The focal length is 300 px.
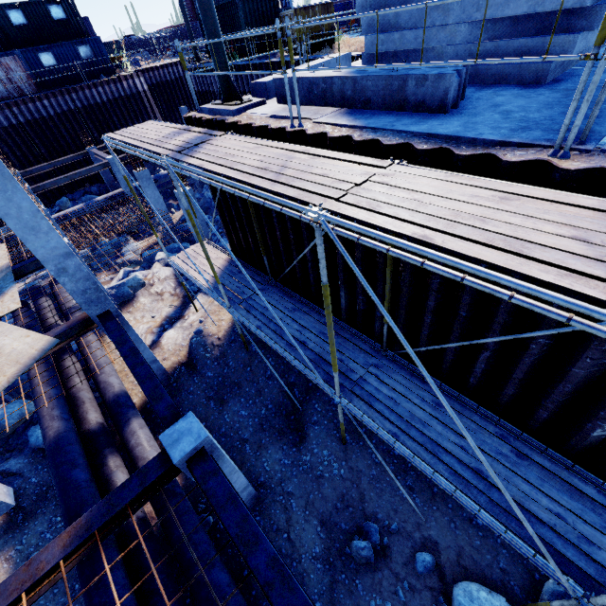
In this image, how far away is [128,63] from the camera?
2975cm

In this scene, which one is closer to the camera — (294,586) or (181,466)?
(294,586)

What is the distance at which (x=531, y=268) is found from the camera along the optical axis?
2.16m

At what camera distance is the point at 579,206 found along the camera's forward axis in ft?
8.59

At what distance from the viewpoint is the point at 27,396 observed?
11.7 m

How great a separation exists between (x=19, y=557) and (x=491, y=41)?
15704 millimetres

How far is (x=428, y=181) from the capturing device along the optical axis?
338cm

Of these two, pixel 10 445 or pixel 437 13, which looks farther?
pixel 10 445

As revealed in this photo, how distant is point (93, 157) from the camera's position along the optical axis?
2203cm

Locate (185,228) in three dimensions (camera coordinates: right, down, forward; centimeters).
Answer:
(-736, -464, 1891)

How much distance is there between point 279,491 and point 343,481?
1552mm

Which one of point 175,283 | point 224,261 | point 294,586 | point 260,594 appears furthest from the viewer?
point 175,283

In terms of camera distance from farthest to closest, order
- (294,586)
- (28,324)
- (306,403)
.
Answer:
(28,324), (306,403), (294,586)

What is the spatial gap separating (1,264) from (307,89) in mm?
11723

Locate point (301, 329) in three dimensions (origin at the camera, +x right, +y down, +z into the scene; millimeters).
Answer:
(-35, 659, 7402)

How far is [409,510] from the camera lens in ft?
20.9

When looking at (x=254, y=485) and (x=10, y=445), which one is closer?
(x=254, y=485)

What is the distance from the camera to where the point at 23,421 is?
10.9m

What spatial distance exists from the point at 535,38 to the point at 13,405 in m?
17.0

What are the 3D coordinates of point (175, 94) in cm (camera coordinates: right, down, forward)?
(-1316, -2158, 3131)

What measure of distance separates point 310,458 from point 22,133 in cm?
3034

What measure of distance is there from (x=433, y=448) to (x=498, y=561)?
9.19ft

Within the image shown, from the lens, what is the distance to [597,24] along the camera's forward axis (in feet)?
14.9
